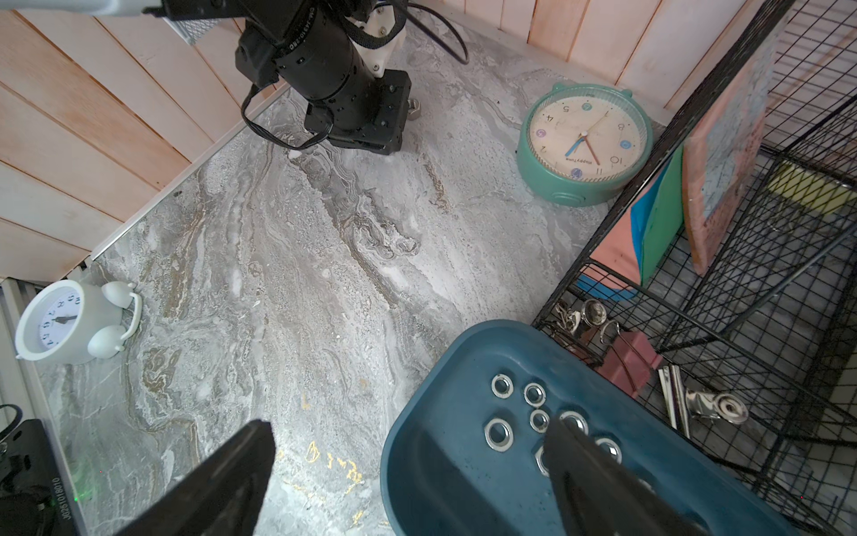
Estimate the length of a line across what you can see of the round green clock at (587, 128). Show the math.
Actual size ≈ 12.8 cm
Edges: (575, 206), (595, 85)
Apparent size = √((595 - 575)² + (206 - 85)²) = 123 px
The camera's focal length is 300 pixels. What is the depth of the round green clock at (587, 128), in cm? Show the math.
Depth = focal length · actual size / apparent size = 300 · 12.8 / 123 = 31.2 cm
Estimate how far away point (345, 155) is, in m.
0.399
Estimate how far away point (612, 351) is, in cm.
26.2
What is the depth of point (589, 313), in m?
0.266
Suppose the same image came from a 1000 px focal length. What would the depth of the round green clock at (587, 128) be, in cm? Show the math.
Depth = focal length · actual size / apparent size = 1000 · 12.8 / 123 = 104.1 cm
